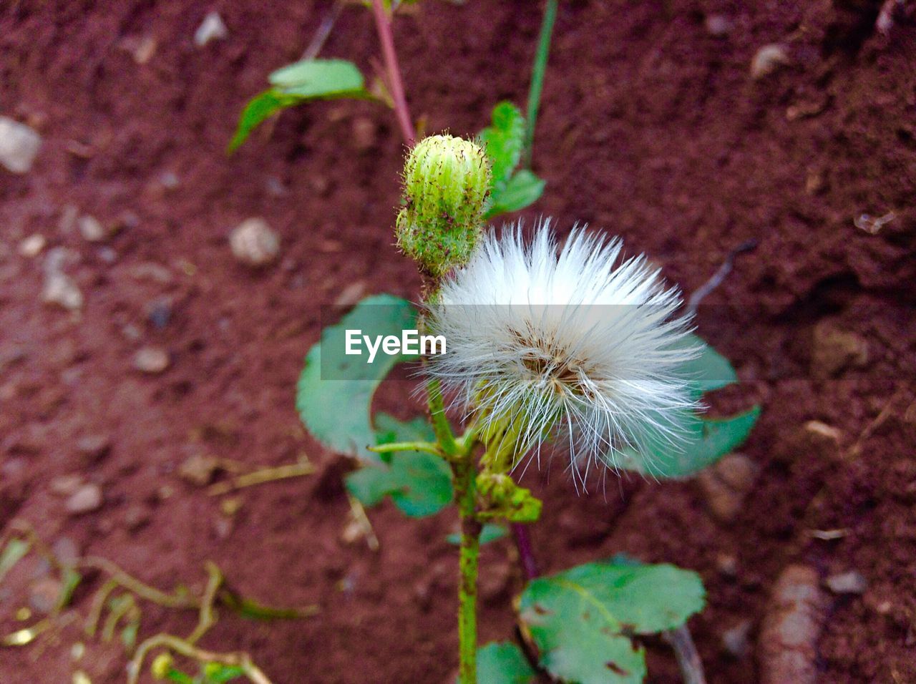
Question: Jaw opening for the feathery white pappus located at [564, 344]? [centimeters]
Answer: Probably around 2.4 cm.

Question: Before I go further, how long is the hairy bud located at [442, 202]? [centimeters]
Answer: I'd guess 1.1 cm.

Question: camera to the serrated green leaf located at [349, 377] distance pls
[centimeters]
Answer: About 8.1 cm from the camera.

